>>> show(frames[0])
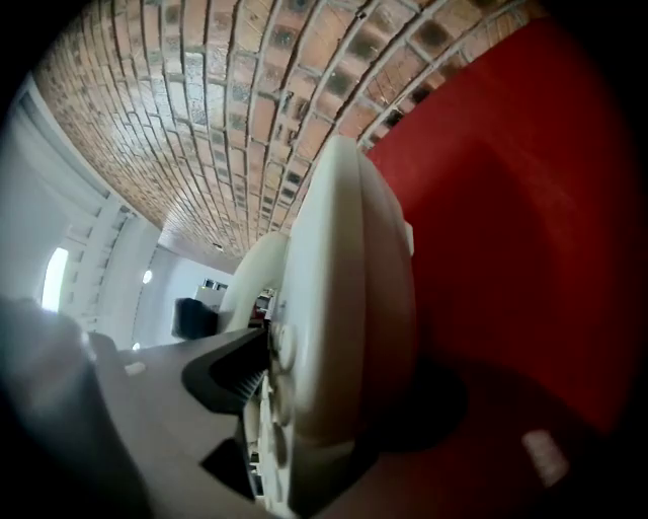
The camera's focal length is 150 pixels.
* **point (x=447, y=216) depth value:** 13.7 centimeters
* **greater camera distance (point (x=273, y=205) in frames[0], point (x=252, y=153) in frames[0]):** point (x=273, y=205) in frames[0]
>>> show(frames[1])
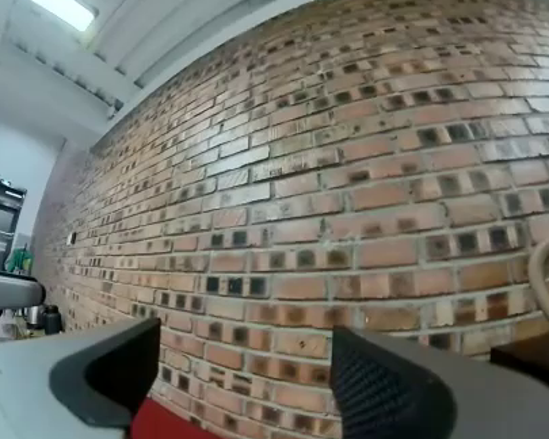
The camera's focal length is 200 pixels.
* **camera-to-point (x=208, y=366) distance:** 47.5 centimeters
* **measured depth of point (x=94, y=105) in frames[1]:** 162.7 centimeters
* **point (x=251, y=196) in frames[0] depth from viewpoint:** 63.7 centimeters
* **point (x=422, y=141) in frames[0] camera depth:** 17.6 centimeters
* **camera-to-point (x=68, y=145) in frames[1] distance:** 221.0 centimeters
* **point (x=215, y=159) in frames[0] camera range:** 42.8 centimeters
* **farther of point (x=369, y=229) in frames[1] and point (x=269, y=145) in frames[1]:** point (x=269, y=145) in frames[1]
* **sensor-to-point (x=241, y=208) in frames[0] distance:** 76.3 centimeters
